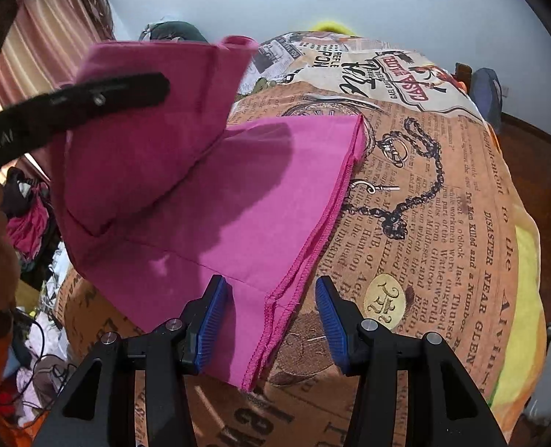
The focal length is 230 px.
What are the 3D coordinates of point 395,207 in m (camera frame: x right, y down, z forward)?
(0.109, -0.015, 0.186)

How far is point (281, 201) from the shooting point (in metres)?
0.159

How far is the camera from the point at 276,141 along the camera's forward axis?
0.197m

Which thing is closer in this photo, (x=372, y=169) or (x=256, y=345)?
(x=256, y=345)

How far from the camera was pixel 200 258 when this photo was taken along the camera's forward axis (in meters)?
0.134

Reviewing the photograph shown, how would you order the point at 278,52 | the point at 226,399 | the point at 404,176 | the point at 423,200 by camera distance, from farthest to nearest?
1. the point at 278,52
2. the point at 404,176
3. the point at 423,200
4. the point at 226,399

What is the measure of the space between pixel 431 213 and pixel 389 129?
14.1cm

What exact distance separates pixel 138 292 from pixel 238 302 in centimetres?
6.5

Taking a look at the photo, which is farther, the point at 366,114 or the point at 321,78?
the point at 321,78

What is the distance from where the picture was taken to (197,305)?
8.7cm

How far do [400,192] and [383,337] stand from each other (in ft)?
0.566

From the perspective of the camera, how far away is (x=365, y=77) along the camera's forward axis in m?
0.361

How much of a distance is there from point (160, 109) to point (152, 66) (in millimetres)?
29

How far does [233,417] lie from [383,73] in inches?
22.77

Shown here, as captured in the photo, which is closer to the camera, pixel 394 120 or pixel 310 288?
pixel 310 288

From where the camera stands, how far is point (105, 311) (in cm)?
11.4

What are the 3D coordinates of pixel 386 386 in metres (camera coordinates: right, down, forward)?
(0.031, 0.045, 0.045)

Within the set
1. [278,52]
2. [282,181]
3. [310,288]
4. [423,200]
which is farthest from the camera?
[278,52]

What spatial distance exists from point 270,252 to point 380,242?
0.086 m

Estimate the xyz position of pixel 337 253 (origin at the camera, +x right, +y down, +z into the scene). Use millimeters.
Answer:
(42, 20, 149)

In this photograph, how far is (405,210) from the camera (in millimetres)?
184

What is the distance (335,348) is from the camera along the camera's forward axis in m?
0.074

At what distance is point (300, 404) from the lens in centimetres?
8.5
